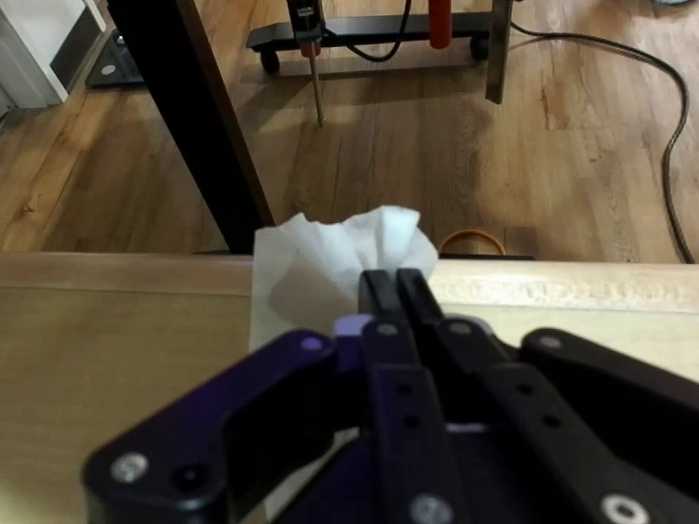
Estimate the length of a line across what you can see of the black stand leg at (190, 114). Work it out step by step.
Real size ≈ 8.9 cm
Opposite edges: (167, 126), (228, 95)
Apparent size = sqrt((228 - 167)^2 + (126 - 95)^2) = 68 px
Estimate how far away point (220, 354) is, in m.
0.182
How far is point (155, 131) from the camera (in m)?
1.472
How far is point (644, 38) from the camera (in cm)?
133.9
